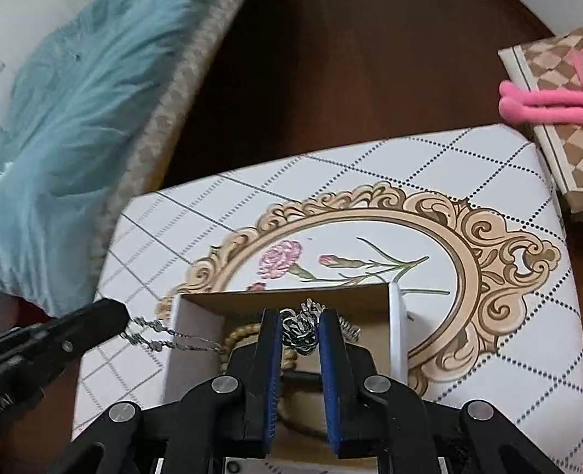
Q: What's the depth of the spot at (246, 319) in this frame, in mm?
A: 305 mm.
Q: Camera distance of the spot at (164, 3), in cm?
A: 71.0 cm.
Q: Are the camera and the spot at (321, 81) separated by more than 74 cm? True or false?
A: True.
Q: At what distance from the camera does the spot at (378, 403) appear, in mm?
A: 69 mm.
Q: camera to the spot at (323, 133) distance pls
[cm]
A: 103.2 cm.
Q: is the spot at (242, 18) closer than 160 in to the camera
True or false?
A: True.
